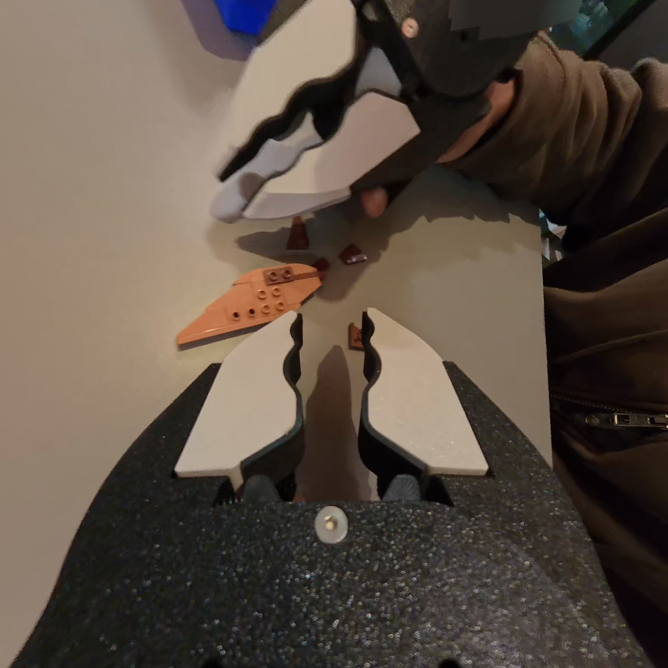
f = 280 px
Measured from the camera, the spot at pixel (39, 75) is 14.0 centimeters away.
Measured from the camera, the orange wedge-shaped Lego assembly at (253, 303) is 14.6 centimeters away.
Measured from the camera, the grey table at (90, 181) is 13.8 centimeters away.
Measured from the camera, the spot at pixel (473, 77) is 11.9 centimeters away.
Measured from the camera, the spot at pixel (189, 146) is 16.5 centimeters away.
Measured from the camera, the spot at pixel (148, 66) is 16.8 centimeters away.
